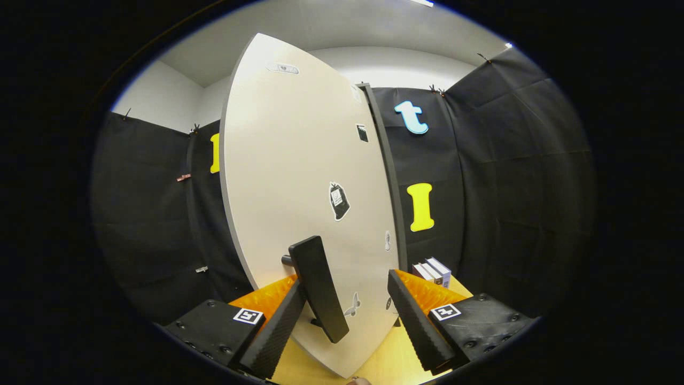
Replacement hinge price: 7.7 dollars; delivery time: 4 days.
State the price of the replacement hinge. 7.7 dollars
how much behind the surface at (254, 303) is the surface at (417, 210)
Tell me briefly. The surface at (417, 210) sits 32.9 inches further back.
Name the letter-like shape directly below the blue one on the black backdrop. A yellow letter I
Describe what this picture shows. A fisheye view shows a gripper with orange and black fingers at a large pale door-like panel with a black handle, with black curtains and colourful letters behind it.
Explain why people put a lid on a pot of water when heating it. A lid traps heat and steam, so the water boils faster.
